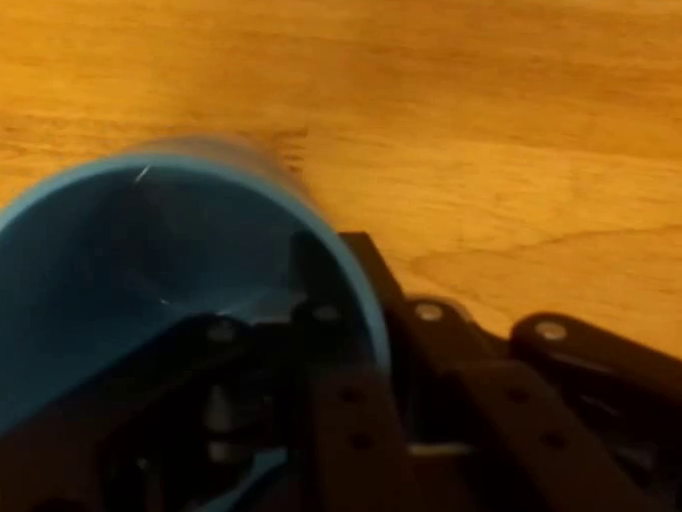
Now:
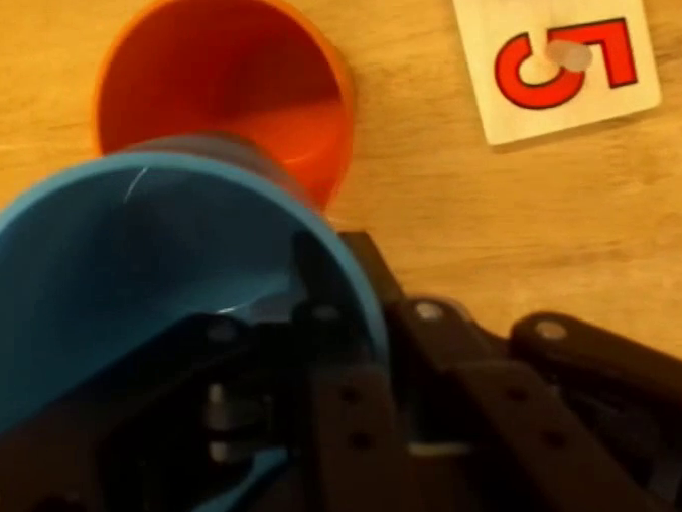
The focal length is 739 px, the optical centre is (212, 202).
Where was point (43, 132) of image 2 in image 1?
out of view
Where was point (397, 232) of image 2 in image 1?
out of view
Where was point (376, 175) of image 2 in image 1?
out of view
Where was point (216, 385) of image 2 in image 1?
on the gripper
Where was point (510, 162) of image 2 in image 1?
out of view
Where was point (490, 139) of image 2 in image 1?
out of view
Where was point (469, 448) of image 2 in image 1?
on the gripper
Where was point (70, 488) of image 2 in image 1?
on the gripper
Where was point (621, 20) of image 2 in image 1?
out of view
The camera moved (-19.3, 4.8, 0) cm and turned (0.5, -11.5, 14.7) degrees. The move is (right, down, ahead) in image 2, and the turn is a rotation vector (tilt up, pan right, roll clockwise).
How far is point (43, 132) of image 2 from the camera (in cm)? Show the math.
Same point in image 1: out of view, so can't triangulate
Depth by eye ≈ 32.3 cm
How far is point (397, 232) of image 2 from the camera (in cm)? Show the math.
Same point in image 1: out of view, so can't triangulate
Depth by eye ≈ 28.4 cm
